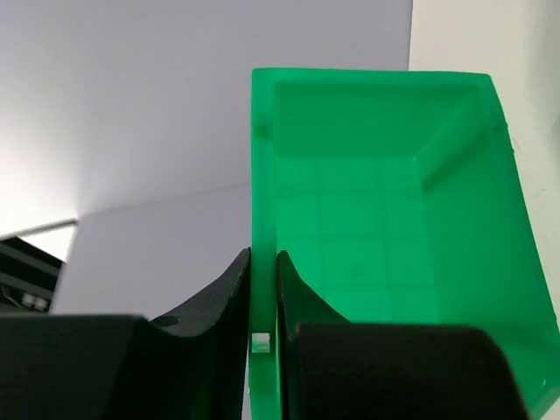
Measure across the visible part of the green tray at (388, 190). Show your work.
Physical size ≈ 12.0 cm
Edge pixels: (252, 244), (534, 244)
Size in the image = 534 - 252 = 282 px
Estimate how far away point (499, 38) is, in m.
0.257
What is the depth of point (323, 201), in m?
0.213
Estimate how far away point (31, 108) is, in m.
0.582
